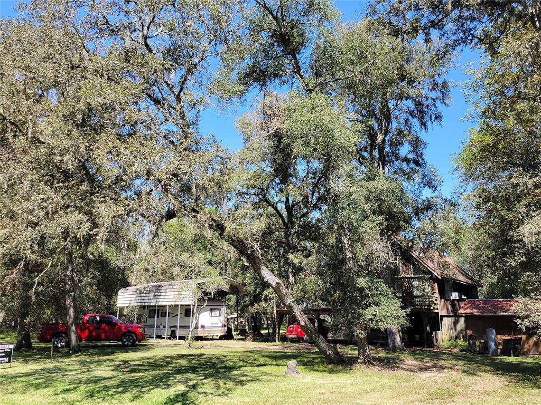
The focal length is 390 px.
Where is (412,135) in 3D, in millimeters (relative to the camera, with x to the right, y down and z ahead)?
(6775, -3217, 18484)

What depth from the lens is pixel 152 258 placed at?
421 inches

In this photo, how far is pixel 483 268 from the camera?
91.1 feet

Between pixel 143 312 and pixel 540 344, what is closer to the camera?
pixel 540 344

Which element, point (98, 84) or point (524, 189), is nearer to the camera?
point (98, 84)

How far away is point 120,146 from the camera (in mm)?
9641

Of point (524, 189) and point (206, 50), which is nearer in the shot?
point (206, 50)

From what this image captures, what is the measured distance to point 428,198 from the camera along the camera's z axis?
54.0 feet

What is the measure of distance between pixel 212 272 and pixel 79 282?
8.15 metres

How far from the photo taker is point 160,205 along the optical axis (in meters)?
10.2

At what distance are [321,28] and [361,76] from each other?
99.8 inches

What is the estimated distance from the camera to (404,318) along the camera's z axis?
501 inches

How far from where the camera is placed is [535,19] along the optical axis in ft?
33.6

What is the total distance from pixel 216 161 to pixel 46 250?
23.9 feet

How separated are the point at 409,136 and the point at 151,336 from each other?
76.6 feet

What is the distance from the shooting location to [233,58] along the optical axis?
13.3 m

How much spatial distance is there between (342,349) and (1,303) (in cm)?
1574

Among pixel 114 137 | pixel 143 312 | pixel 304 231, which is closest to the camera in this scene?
pixel 114 137

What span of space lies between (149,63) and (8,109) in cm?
432

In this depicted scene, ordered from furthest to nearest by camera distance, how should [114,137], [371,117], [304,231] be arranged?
[304,231]
[371,117]
[114,137]

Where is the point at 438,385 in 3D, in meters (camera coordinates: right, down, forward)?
(4.40, 4.81, 10.15)

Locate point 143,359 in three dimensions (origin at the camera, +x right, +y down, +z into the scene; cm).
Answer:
(-497, 618, 1521)

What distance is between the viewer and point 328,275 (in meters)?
13.7
